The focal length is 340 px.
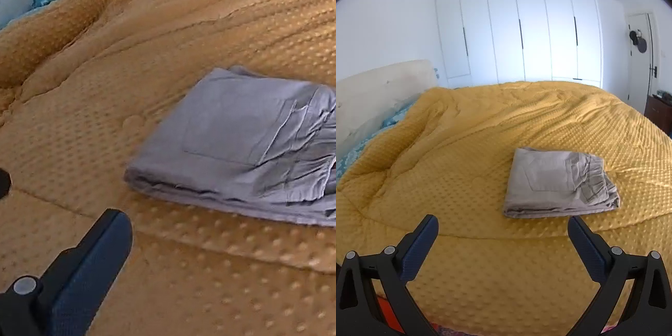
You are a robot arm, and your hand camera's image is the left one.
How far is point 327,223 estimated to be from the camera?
0.275 meters

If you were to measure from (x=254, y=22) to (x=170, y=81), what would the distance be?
21.6 centimetres

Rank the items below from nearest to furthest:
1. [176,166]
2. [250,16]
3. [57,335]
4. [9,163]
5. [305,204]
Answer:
[57,335]
[305,204]
[176,166]
[9,163]
[250,16]

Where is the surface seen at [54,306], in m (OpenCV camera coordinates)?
(-0.034, 0.039, 0.087)

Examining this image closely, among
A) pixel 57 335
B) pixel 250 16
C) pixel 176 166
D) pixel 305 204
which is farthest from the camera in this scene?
pixel 250 16

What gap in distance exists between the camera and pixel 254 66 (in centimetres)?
49.1

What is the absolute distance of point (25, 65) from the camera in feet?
2.284

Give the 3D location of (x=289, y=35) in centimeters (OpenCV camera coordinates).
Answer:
(20.4, -22.7, 52.4)

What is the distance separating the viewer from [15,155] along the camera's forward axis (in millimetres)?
510

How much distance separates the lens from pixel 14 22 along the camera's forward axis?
67.3 centimetres

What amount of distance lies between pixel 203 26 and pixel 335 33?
0.267 meters

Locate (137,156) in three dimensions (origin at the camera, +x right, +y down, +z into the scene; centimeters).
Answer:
(-3.5, -1.2, 39.0)

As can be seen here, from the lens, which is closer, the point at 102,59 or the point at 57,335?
the point at 57,335

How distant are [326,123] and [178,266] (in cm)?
21.4

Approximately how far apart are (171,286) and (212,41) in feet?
1.440

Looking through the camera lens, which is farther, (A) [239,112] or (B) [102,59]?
(B) [102,59]

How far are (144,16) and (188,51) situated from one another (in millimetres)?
193

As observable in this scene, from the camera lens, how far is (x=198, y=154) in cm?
35.9

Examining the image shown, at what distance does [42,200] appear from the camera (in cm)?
42.3

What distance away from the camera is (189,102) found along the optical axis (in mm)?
429

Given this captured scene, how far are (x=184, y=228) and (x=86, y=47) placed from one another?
51.5cm

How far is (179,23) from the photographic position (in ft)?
2.170

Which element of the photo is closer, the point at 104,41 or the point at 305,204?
the point at 305,204
